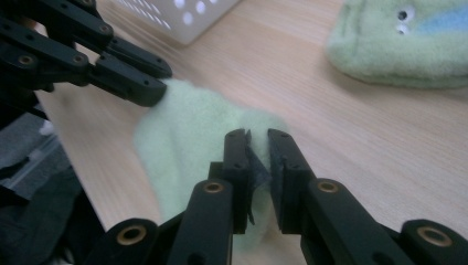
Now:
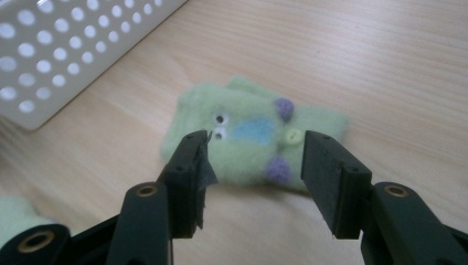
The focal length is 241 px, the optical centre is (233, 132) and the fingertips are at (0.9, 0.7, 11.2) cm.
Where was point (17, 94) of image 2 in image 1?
[184, 2]
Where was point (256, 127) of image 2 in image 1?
[459, 17]
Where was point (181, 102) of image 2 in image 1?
[348, 4]
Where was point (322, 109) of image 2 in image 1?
out of view
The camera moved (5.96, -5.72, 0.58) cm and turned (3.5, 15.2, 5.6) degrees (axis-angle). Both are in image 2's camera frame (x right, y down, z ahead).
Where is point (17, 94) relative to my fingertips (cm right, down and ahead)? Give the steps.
Match in image 1: (184, 2)
Lens distortion: small
With the camera's turn undone = (184, 2) rotated by (-3.5, -15.2, -5.6) degrees = (101, 17)
Disparity in x = 101 - 17 = 84 px
Pixels from centre = 101 - 233 = -132 px
Depth = (focal length * move right - pixels from centre * move ahead) / disparity = (241 * 5.96 - (-132) * 0.58) / 84 = (1436.36 - (-76.56)) / 84 = 1512.92 / 84 = 18.0 cm
Right of the camera ~ -16.3 cm
Down from the camera ~ -2.9 cm
Offset = (right, down, depth) - fingertips = (-16.3, -2.9, 18.0) - (0.9, 0.7, 11.2) = (-17.2, -3.6, 6.8) cm
Between the fingers? no
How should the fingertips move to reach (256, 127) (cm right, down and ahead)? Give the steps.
Match in image 1: (459, 17)
Lens distortion: small
With the camera's turn undone = (459, 17) rotated by (-3.5, -15.2, -5.6) degrees = (349, 38)
Disparity in x = 349 - 256 = 93 px
Pixels from centre = 349 - 233 = 116 px
Depth = (focal length * move right - pixels from centre * move ahead) / disparity = (241 * 5.96 - 116 * 0.58) / 93 = (1436.36 - 67.28) / 93 = 1369.08 / 93 = 14.7 cm
Right of the camera = (x - centre x) * depth / focal length = (256 - 233) * 14.7 / 241 = 1.4 cm
Down from the camera = (y - centre y) * depth / focal length = (127 - 132) * 14.7 / 241 = -0.3 cm
Offset = (right, down, depth) - fingertips = (1.4, -0.3, 14.7) - (0.9, 0.7, 11.2) = (0.5, -1.0, 3.5) cm
Between the fingers? no
